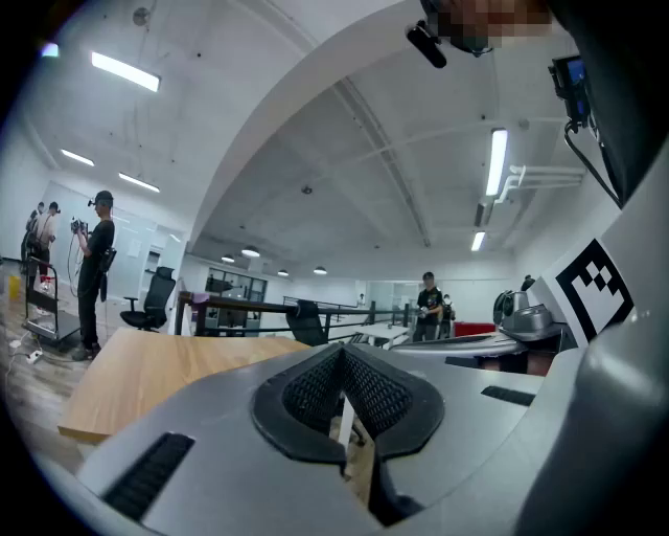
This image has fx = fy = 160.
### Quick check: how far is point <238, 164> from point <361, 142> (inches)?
72.9 inches

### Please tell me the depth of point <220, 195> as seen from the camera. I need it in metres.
1.691 metres

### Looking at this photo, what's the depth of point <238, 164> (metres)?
1.218 metres

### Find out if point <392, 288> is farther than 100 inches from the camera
Yep

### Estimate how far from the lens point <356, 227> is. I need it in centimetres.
469.5 centimetres

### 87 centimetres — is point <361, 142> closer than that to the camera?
Nope

